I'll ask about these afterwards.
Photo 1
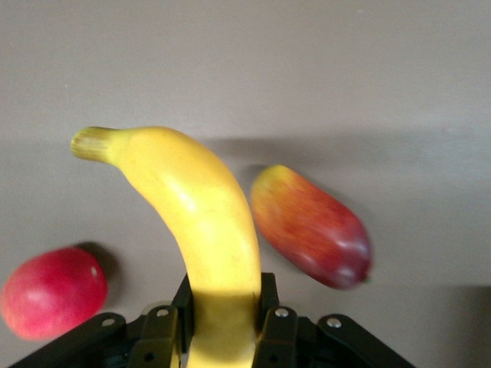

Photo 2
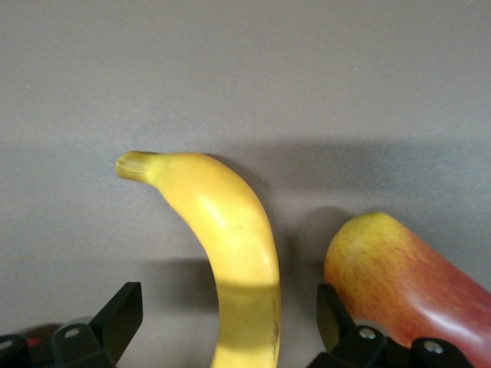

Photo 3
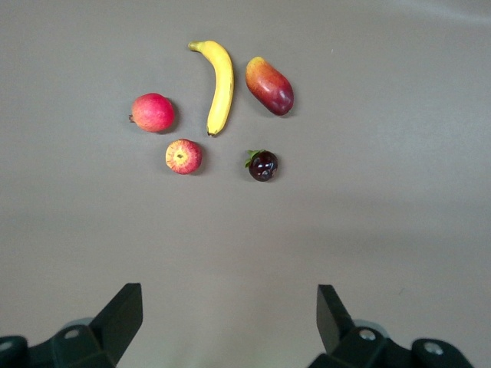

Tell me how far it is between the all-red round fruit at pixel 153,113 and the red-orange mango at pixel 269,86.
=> About 0.223 metres
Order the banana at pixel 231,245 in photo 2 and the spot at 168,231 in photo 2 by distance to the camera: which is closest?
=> The banana at pixel 231,245 in photo 2
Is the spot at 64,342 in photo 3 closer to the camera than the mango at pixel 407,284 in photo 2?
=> Yes
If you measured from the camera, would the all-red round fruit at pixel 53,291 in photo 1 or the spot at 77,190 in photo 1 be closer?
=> The all-red round fruit at pixel 53,291 in photo 1
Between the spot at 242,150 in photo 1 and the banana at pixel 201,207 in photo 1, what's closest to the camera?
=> The banana at pixel 201,207 in photo 1
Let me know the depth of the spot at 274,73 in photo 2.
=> About 0.175 metres
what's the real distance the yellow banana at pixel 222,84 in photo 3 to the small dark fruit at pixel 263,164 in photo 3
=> About 0.171 metres
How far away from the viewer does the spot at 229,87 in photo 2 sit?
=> About 0.177 metres
